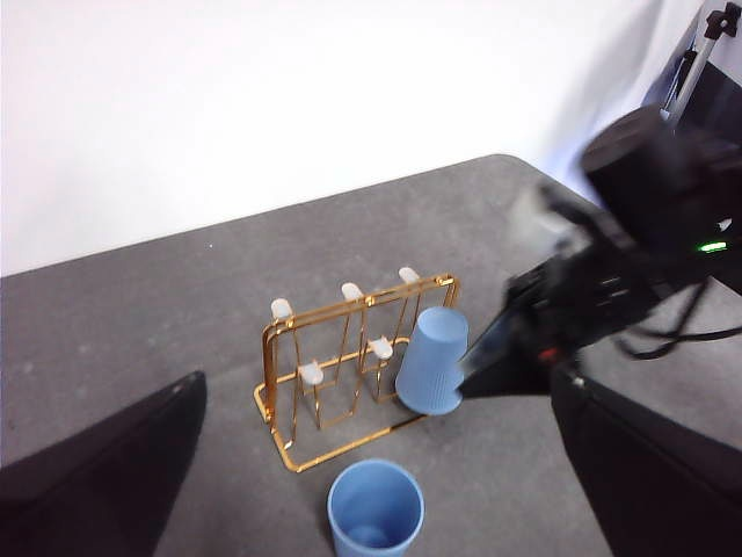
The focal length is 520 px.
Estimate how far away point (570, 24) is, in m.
1.11
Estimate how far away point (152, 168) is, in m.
0.79
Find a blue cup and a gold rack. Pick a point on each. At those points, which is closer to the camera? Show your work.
Blue cup: at (429, 377), depth ~ 58.5 cm
Gold rack: at (307, 371), depth ~ 51.2 cm
Comparison: 51.2 < 58.5
Answer: gold rack
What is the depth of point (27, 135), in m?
0.67
